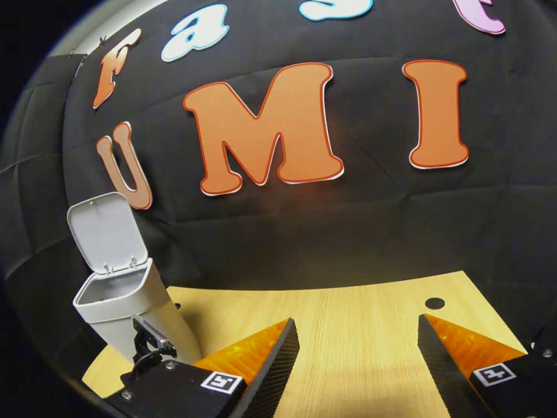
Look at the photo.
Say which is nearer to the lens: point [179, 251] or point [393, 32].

Point [393, 32].

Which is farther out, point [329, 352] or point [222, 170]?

Point [222, 170].

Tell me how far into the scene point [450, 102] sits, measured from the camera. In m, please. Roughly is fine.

About 0.42 meters.

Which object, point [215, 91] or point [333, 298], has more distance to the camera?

Point [333, 298].

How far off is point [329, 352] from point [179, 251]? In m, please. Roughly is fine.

About 0.54 meters.

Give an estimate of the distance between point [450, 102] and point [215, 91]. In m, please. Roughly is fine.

About 0.56 meters.

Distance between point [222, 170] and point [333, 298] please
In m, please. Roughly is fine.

About 0.47 meters.

